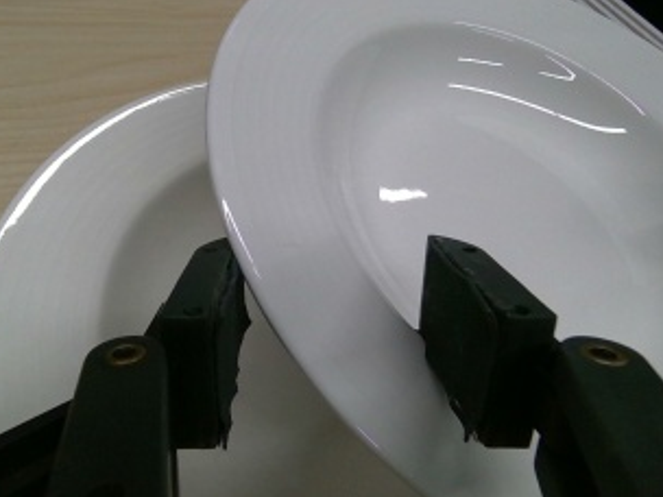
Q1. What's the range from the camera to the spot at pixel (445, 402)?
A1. Around 8.7 centimeters

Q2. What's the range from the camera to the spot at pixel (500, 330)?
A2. Around 7.0 centimeters

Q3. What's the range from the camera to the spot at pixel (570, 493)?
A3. Around 6.5 centimeters

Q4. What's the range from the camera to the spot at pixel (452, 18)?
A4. Around 17.6 centimeters

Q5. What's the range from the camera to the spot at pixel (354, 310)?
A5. Around 9.0 centimeters

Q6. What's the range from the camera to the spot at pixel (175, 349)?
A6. Around 7.1 centimeters

